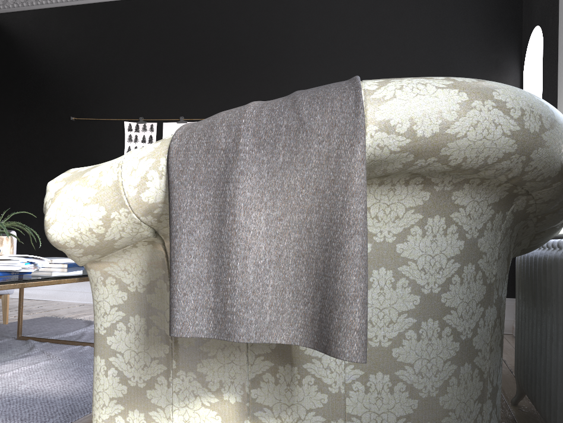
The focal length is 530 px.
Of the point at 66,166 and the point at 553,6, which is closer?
the point at 553,6

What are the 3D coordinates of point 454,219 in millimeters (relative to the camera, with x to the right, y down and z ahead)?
(396, 18, 1215)

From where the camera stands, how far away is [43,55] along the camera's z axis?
6.40 meters

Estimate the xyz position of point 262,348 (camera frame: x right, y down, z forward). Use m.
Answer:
(-0.04, 0.32, 1.22)

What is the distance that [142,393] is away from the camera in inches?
51.2

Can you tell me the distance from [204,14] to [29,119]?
2.50 m

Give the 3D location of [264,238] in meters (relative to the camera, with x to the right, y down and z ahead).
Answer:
(-0.03, 0.05, 1.02)

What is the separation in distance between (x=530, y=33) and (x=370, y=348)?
14.3ft

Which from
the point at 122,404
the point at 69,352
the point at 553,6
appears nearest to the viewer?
the point at 122,404

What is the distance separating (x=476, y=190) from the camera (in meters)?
1.22

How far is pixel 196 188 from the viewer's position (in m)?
1.04

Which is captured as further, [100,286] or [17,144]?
[17,144]

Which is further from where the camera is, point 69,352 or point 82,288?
point 82,288

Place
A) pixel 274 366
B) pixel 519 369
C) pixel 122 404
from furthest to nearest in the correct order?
pixel 519 369 → pixel 122 404 → pixel 274 366

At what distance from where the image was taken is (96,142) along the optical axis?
20.1ft

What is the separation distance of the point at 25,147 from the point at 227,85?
2.68m

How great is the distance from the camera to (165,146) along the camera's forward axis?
1096 mm

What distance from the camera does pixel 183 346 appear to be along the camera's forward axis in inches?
50.0

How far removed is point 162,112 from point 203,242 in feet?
17.0

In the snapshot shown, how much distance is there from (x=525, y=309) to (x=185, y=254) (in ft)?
6.30

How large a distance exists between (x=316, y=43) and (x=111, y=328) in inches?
186

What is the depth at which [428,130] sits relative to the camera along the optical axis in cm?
101

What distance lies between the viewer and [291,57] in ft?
18.3
